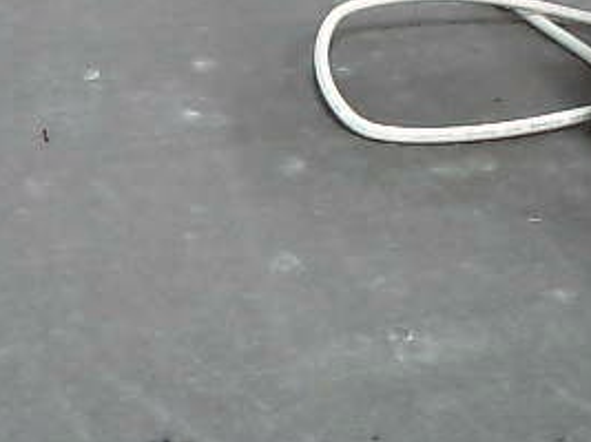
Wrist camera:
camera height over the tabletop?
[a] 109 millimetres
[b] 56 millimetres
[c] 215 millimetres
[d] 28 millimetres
c
